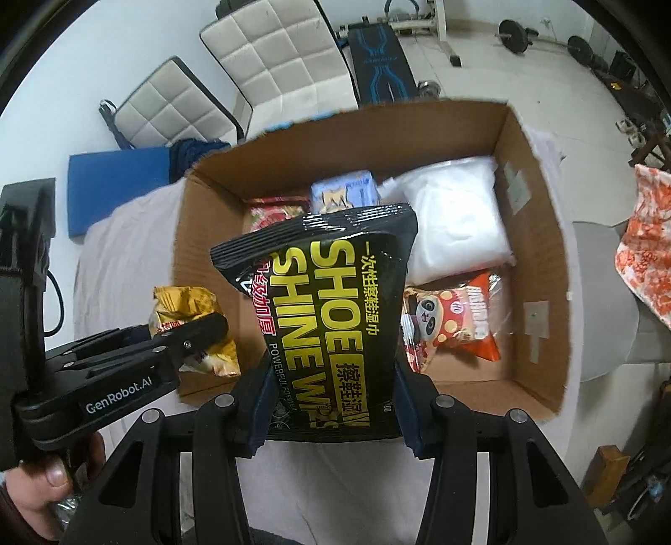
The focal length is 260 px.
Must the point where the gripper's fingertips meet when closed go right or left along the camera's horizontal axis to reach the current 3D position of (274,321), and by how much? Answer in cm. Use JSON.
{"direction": "left", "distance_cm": 2.4}

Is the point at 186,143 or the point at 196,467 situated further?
the point at 186,143

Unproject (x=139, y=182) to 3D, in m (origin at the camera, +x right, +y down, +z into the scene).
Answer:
(-0.681, -0.351, 0.663)

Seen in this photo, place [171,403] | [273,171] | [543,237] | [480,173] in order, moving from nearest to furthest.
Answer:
[543,237], [480,173], [273,171], [171,403]

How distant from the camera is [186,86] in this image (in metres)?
0.571

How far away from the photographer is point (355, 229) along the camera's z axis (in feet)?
0.279

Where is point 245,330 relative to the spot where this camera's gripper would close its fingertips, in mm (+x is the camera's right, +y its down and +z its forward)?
(-111, 22, 175)

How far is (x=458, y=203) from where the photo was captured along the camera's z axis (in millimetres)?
191

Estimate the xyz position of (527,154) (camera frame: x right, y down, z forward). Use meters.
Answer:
(0.153, -0.103, 0.145)

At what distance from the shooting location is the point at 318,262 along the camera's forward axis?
0.087m

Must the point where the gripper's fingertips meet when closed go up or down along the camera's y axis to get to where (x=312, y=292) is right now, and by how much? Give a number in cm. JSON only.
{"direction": "up", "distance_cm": 3.3}

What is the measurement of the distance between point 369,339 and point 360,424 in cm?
4.9

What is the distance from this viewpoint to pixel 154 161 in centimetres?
70.7

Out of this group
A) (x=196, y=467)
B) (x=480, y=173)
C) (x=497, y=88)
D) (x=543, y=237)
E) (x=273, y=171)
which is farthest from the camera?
(x=497, y=88)

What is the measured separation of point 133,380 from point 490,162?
30.4 centimetres

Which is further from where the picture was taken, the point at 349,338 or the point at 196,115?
the point at 196,115

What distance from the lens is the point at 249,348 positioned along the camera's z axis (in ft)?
0.979

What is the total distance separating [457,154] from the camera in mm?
226

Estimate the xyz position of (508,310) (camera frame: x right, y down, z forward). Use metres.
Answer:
(0.173, 0.028, 0.217)

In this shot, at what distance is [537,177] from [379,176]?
172mm

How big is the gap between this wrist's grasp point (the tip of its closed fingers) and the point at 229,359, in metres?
0.079

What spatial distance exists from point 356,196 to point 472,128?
0.444 feet

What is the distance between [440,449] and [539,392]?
0.526ft

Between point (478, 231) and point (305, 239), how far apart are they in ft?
0.534

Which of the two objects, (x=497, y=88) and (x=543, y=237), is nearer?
(x=543, y=237)

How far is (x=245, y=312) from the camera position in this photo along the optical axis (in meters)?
0.307

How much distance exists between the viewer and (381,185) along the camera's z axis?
24.2 centimetres
